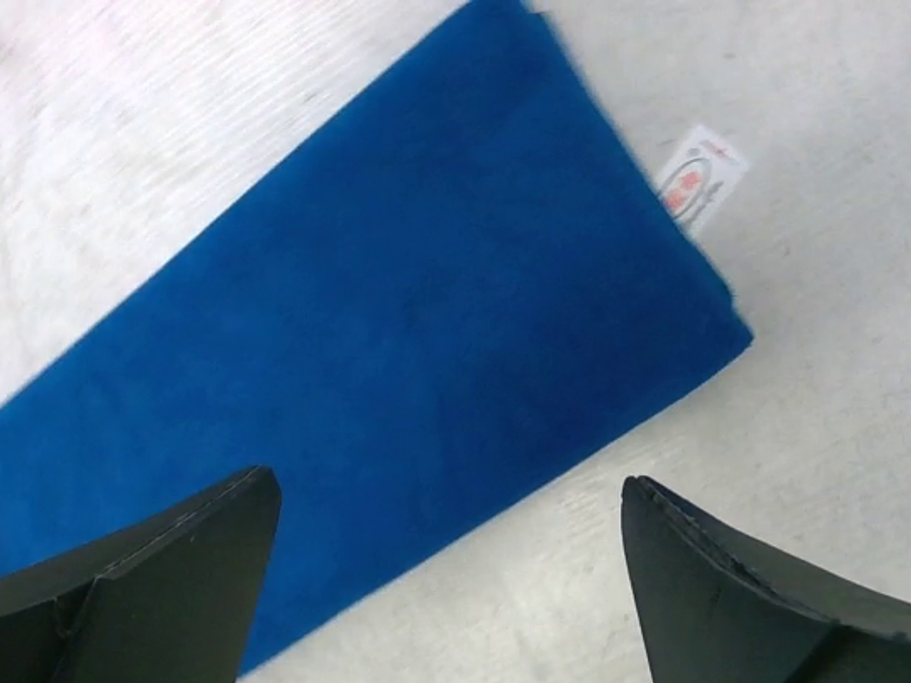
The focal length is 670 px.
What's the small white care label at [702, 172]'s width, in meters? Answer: About 0.024m
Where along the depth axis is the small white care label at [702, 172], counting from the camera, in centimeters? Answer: About 23.4cm
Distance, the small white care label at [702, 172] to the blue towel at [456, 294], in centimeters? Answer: About 9.7cm
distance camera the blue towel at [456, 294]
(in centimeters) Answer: About 24.4cm
